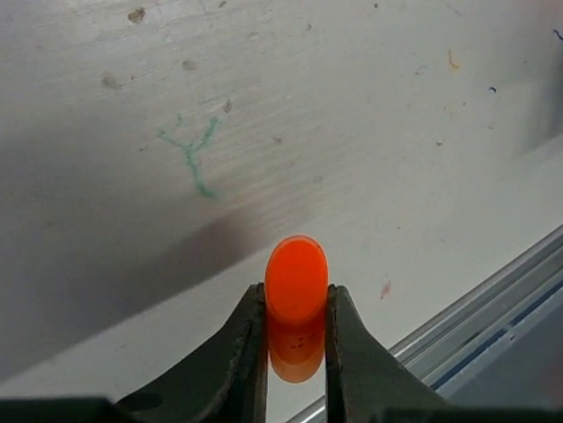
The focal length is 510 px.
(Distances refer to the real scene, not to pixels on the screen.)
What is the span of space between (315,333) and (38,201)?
0.070 m

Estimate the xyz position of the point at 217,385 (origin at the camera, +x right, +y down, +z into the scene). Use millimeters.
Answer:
(-10, 27, 82)

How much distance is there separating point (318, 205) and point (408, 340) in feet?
0.410

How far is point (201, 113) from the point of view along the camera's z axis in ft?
0.429

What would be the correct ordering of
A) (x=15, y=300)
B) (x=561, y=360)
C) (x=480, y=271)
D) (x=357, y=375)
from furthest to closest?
(x=561, y=360) → (x=480, y=271) → (x=15, y=300) → (x=357, y=375)

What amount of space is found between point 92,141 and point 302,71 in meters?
0.057

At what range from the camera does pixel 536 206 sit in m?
0.273

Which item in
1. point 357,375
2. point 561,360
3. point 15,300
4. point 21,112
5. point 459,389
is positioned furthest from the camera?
point 561,360

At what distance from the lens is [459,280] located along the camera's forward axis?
0.263 meters

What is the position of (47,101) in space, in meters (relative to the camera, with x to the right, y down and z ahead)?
(-0.048, -0.023, 0.110)

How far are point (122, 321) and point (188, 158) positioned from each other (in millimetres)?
52

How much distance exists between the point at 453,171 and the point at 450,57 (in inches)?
2.09

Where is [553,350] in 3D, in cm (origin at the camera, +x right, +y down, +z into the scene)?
(24.3, 12.4, 43.3)

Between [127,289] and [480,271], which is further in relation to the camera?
[480,271]

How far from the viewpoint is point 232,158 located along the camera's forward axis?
14.3 centimetres

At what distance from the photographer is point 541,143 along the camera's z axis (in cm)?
23.9

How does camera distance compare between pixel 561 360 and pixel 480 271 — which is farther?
pixel 561 360

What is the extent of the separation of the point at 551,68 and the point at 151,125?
0.581 ft

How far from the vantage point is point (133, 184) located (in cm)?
13.1

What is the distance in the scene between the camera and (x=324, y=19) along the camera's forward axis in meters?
0.136

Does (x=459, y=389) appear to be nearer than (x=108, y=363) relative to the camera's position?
No

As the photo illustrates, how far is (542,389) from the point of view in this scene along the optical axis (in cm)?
49.1

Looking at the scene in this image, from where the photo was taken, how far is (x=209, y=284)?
16.2 centimetres
